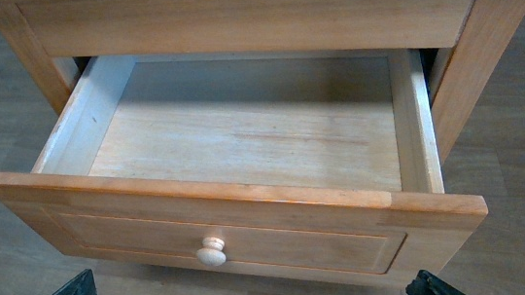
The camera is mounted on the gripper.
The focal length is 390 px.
Q1. Tell me whether the jaws would still fall short of the drawer at (242, 202) once pushed 10 centimeters along their axis.
A1. Yes

Q2. Gripper pointing at the drawer at (242, 202) with under 4 centimeters of offset from its axis?
A2. No

